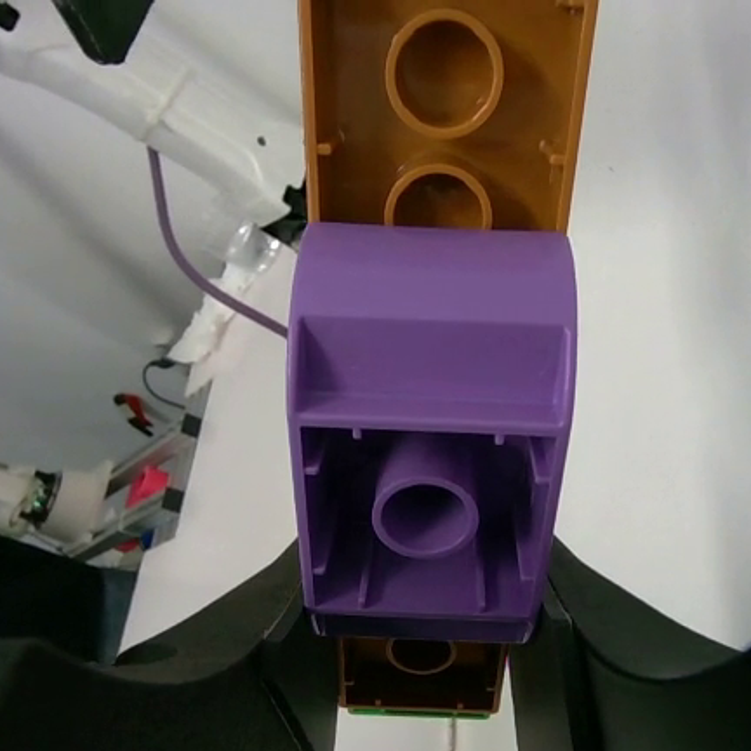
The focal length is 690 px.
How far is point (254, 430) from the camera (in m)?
0.79
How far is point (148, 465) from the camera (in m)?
1.00
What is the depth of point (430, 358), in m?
0.08
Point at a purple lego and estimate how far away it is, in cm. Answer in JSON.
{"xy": [433, 334], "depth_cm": 8.0}
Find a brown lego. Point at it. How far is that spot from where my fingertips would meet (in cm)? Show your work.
Where the fingertips would meet: pixel (423, 525), depth: about 14.9 cm
Brown lego: pixel (445, 105), depth: about 8.9 cm
Ahead = object depth - fingertip depth = 8.9 - 14.9 = -6.0 cm
Right of the fingertips: about 0.4 cm
Down from the fingertips: about -6.3 cm
Straight-line distance = sqrt(ahead^2 + right^2 + down^2) = sqrt((-6.0)^2 + 0.4^2 + (-6.3)^2) = 8.7 cm
